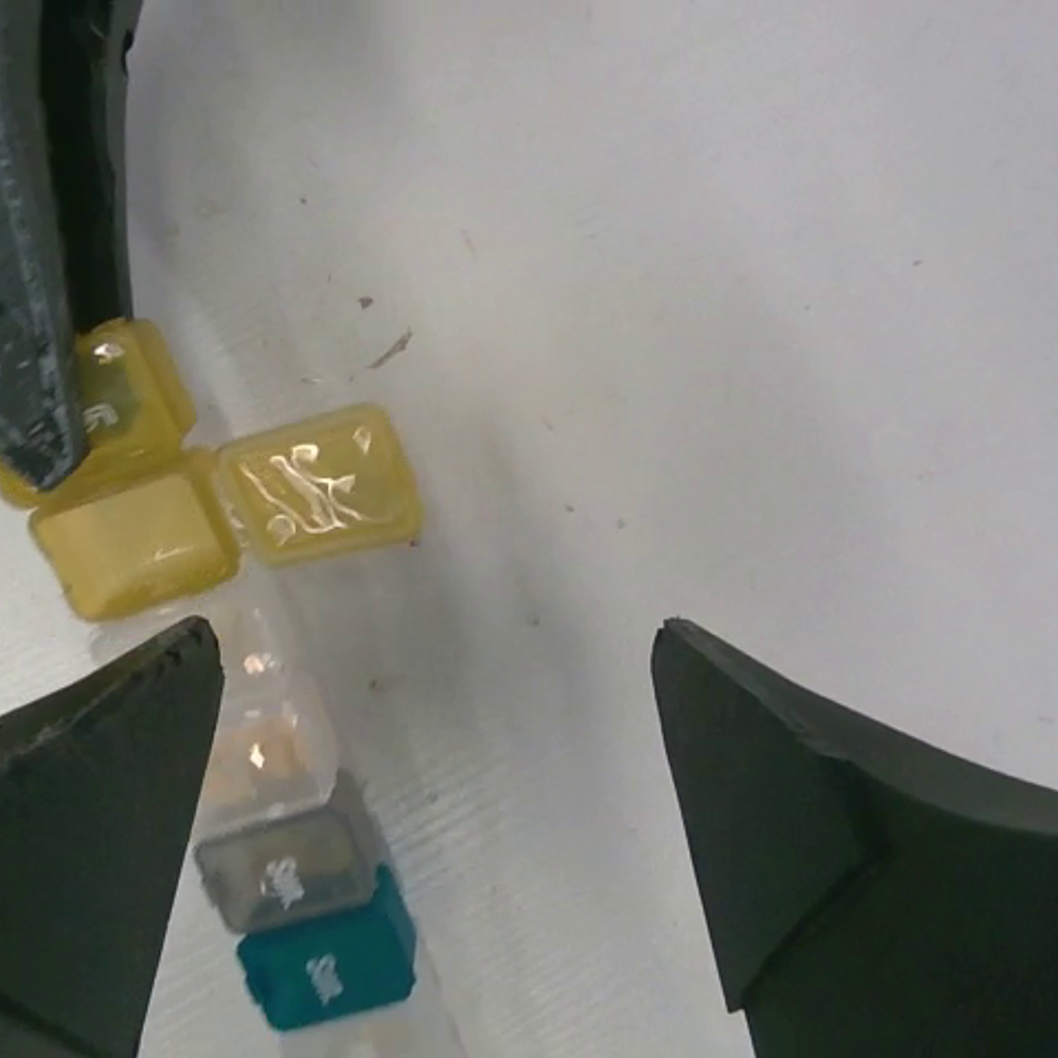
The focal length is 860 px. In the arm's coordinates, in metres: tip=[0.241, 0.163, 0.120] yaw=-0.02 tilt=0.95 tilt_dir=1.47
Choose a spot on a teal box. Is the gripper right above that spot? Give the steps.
Teal box: at (342, 964)
Going straight down, the gripper lands at: (400, 618)
Gap right in the image ≈ -0.016 m
Gap up in the image ≈ -0.084 m
Image right, in the arm's axes = (cos(yaw), sin(yaw)) = (cos(-0.02), sin(-0.02)) = (1.000, -0.020)
Image up, in the arm's axes = (-sin(yaw), cos(yaw)) = (0.020, 1.000)
Move = gap right * image right + gap up * image up = -0.016 * (1.000, -0.020) + (-0.084) * (0.020, 1.000) = (-0.018, -0.084) m
New position = tip + move = (0.241, 0.163) + (-0.018, -0.084) = (0.223, 0.079) m
Length of the move = sqrt((-0.018)^2 + (-0.084)^2) = 0.086 m
Lined up (within 0.02 m)? 0.086 >= 0.02, so no
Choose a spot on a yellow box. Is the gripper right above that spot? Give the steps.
Yellow box: at (137, 545)
Going straight down, the gripper lands at: (400, 618)
Gap right in the image ≈ -0.058 m
Gap up in the image ≈ 0.017 m
Image right, in the arm's axes = (cos(yaw), sin(yaw)) = (cos(-0.02), sin(-0.02)) = (1.000, -0.020)
Image up, in the arm's axes = (-sin(yaw), cos(yaw)) = (0.020, 1.000)
Move = gap right * image right + gap up * image up = -0.058 * (1.000, -0.020) + 0.017 * (0.020, 1.000) = (-0.058, 0.018) m
New position = tip + move = (0.241, 0.163) + (-0.058, 0.018) = (0.183, 0.181) m
Length of the move = sqrt((-0.058)^2 + 0.018^2) = 0.061 m
Lined up (within 0.02 m)? 0.061 >= 0.02, so no
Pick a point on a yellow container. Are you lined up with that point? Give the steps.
Yellow container: at (137, 406)
Going straight down, the gripper lands at: (400, 618)
Gap right in the image ≈ -0.058 m
Gap up in the image ≈ 0.044 m
Image right, in the arm's axes = (cos(yaw), sin(yaw)) = (cos(-0.02), sin(-0.02)) = (1.000, -0.020)
Image up, in the arm's axes = (-sin(yaw), cos(yaw)) = (0.020, 1.000)
Move = gap right * image right + gap up * image up = -0.058 * (1.000, -0.020) + 0.044 * (0.020, 1.000) = (-0.057, 0.045) m
New position = tip + move = (0.241, 0.163) + (-0.057, 0.045) = (0.184, 0.208) m
Length of the move = sqrt((-0.057)^2 + 0.045^2) = 0.073 m
Lined up (within 0.02 m)? 0.073 >= 0.02, so no
